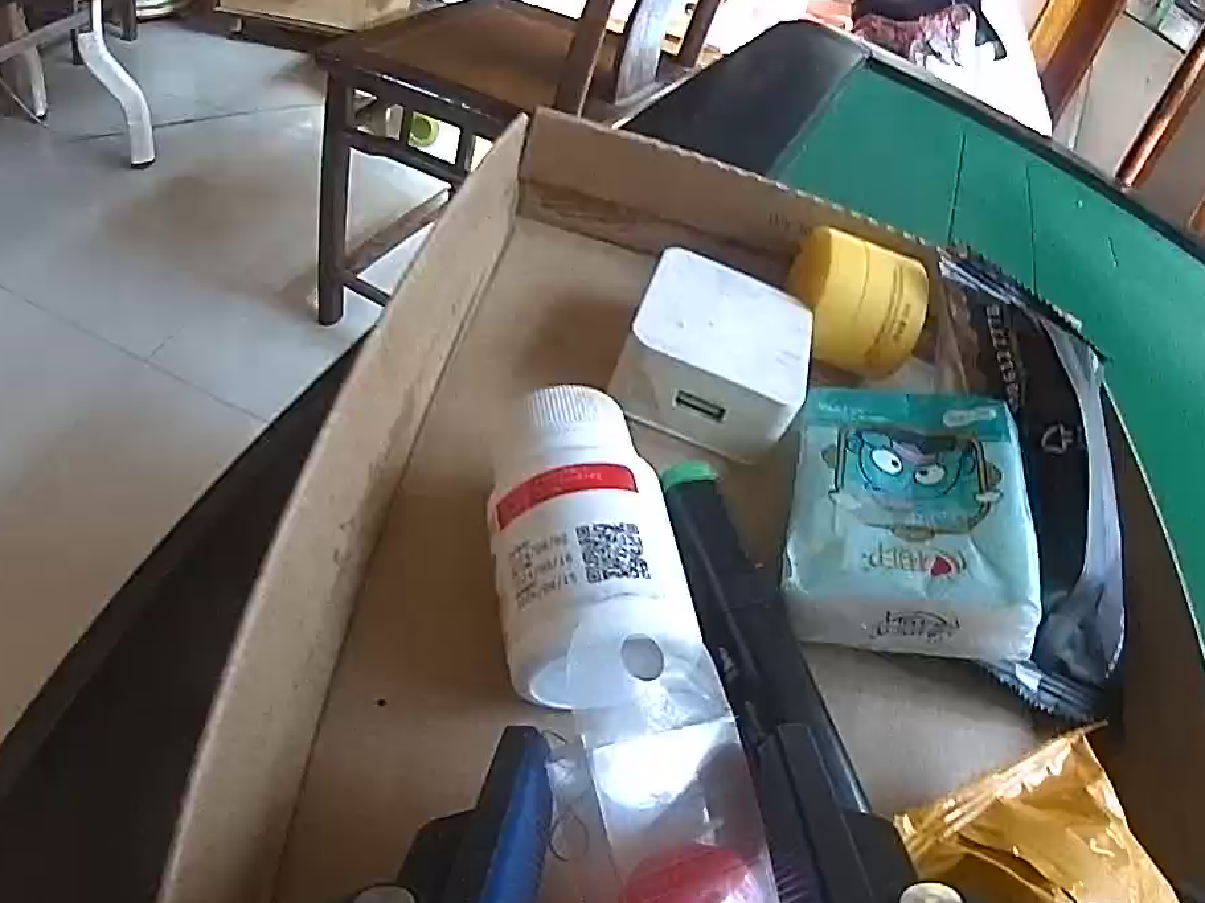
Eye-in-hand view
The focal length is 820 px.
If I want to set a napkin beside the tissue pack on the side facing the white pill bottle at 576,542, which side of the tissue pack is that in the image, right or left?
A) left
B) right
A)
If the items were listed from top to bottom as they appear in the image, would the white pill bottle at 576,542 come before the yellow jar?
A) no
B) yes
A)
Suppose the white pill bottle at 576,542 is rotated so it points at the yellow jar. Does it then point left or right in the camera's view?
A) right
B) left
A)
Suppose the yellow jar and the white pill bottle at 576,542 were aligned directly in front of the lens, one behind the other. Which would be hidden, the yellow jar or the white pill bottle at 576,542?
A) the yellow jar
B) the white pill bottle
A)
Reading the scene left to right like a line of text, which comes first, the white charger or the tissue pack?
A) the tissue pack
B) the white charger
B)
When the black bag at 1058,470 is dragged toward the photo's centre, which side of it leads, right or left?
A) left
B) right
A)
